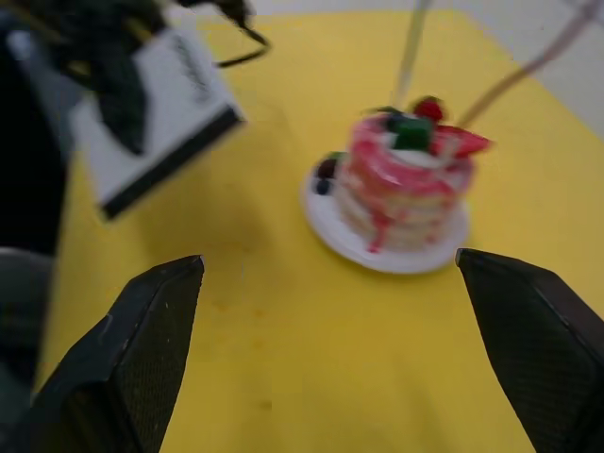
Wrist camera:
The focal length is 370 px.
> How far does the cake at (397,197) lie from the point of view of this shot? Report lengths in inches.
8.6 inches
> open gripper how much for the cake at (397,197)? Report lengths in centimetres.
8.2 centimetres
